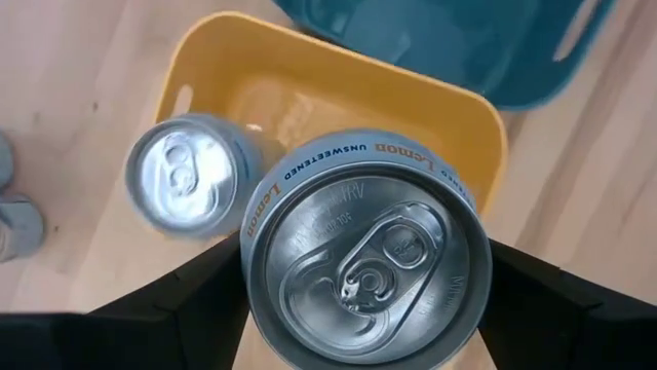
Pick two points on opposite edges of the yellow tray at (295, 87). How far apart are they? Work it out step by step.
Actual size ≈ 20.2 cm
Opposite edges: (173, 60), (506, 155)
Size in the image = √((506 − 173)² + (155 − 60)²) = 346 px
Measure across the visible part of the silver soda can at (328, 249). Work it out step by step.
Actual size ≈ 5.8 cm
Opposite edges: (241, 249), (489, 249)
Size in the image = 489 − 241 = 248 px
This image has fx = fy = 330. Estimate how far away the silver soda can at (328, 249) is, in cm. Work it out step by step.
Depth = focal length × actual size ÷ size in the image = 330 × 5.8 ÷ 248 = 7.7 cm
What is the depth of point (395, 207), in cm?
7.4
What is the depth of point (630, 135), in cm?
26.4
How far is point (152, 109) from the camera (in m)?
0.278
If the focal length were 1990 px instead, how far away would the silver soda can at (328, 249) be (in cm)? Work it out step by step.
Depth = focal length × actual size ÷ size in the image = 1990 × 5.8 ÷ 248 = 46.5 cm
